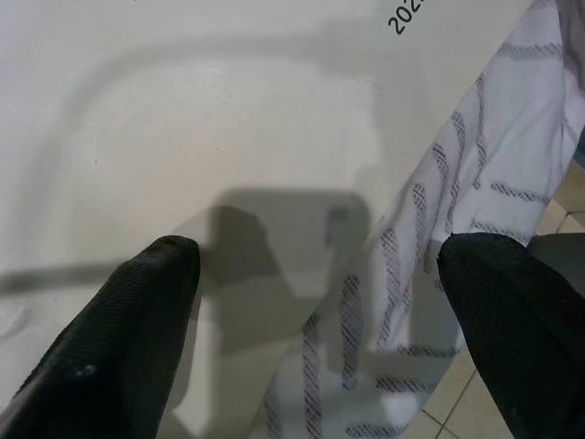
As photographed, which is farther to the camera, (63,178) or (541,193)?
(541,193)

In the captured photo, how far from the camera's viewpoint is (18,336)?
0.096 meters

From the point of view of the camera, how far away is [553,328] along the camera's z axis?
6.1cm

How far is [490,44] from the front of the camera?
117 millimetres

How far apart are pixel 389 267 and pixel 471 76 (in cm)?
6.5

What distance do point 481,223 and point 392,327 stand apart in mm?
51

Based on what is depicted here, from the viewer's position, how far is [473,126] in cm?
12.5

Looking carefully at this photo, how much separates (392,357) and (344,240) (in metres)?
0.040

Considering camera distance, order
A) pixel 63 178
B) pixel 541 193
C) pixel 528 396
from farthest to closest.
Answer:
1. pixel 541 193
2. pixel 63 178
3. pixel 528 396

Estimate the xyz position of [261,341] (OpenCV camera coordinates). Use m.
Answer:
(-0.009, 0.035, 0.108)

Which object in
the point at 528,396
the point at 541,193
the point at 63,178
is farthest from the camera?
the point at 541,193

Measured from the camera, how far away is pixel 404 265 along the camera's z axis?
114mm

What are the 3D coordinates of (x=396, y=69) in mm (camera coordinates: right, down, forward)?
(31, -45, 113)

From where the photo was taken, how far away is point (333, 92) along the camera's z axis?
11.0 cm

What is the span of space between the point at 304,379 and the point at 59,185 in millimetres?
86

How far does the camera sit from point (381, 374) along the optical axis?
0.378 feet

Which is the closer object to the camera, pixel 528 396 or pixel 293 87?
pixel 528 396

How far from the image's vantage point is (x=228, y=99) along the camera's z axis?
0.105m

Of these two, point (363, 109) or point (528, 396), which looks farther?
point (363, 109)

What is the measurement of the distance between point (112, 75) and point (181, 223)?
0.042 metres

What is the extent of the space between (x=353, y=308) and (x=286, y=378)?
2.8 cm

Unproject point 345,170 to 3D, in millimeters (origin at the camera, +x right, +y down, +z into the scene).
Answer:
(16, -14, 111)

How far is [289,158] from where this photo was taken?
0.105 m
